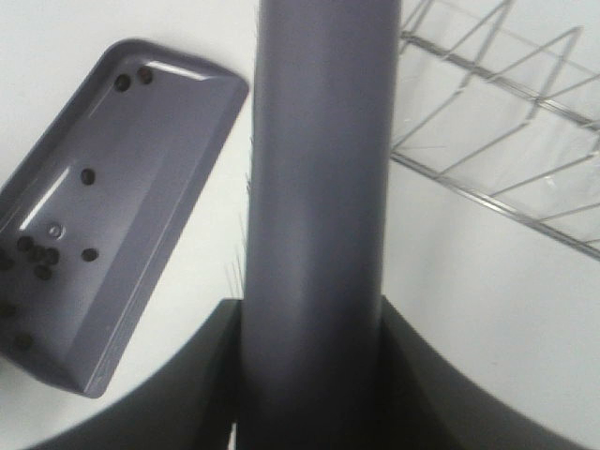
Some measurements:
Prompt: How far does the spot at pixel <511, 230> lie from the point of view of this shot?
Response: 0.342 meters

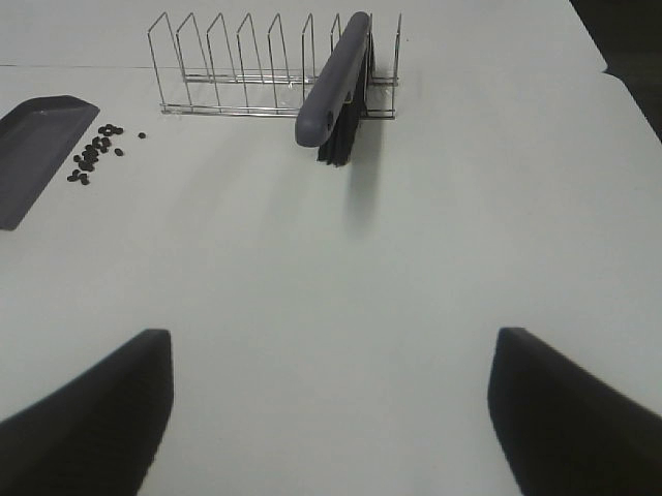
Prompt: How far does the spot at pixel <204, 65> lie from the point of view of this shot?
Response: 0.746 meters

